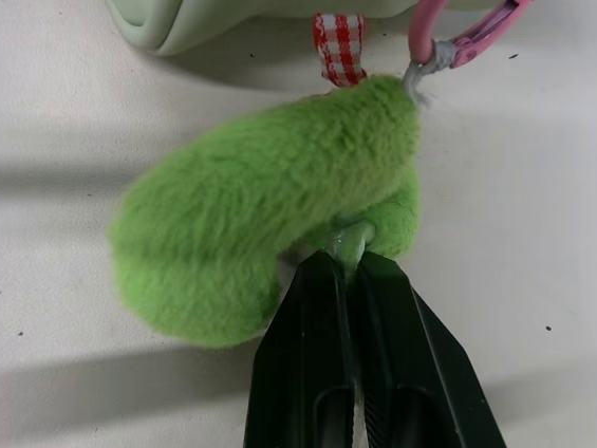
What depth does the camera see the lime-green plush keychain @ column 255, row 237 at, in m?
Answer:
0.072 m
Find the depth of the point at column 150, row 354. Give it in m.
Answer:
0.092 m
does the point at column 430, row 340 exceed 0.04 m in distance from the camera
Answer yes or no.
Answer:
yes
What's the spatial distance between the lime-green plush keychain @ column 255, row 237 and the point at column 29, row 182, in m?
Answer:
0.053 m
In terms of distance to the camera, which is greater: the point at column 168, row 192 or the point at column 140, row 414?
Answer:
the point at column 140, row 414
Which is farther out, the point at column 320, row 341 or the point at column 29, row 182?
Answer:
the point at column 29, row 182
Now find how far the point at column 320, row 341 is from the point at column 140, row 414. Give it in m.
Answer:
0.051 m
For this image, determine the depth of the point at column 275, row 163. Give it in m.
Answer:
0.069 m
